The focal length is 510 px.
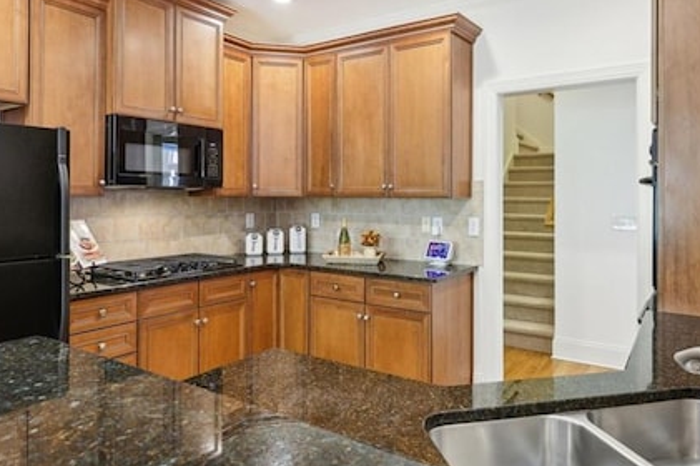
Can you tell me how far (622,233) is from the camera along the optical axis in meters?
3.99

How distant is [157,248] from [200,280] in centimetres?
62

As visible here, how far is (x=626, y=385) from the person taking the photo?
1329 mm

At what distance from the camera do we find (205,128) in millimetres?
3356

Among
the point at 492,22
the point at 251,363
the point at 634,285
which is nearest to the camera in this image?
the point at 251,363

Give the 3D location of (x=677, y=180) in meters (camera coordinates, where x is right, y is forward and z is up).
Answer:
(1.28, 1.92, 0.21)

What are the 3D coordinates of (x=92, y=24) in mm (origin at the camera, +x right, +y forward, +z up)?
(-1412, 2809, 1154)

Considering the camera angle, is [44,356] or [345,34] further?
[345,34]

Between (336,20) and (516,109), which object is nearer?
(336,20)

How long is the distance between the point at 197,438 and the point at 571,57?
10.4ft

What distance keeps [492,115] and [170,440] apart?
10.3 feet

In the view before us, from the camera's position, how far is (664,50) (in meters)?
1.87

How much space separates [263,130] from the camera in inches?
152

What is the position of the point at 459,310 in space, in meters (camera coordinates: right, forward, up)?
(0.74, 3.40, -0.50)

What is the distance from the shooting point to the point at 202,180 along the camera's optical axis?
336 cm

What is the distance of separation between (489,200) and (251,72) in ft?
6.56

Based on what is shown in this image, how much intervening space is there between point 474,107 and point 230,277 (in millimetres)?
2005

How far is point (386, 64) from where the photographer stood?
345cm

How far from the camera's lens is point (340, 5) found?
358cm

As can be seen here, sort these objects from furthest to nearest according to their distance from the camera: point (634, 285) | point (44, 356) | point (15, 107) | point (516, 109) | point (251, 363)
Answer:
point (516, 109)
point (634, 285)
point (15, 107)
point (251, 363)
point (44, 356)

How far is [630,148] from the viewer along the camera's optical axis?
3.96m

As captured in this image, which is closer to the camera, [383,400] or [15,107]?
[383,400]

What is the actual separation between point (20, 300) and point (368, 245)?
2.26 m
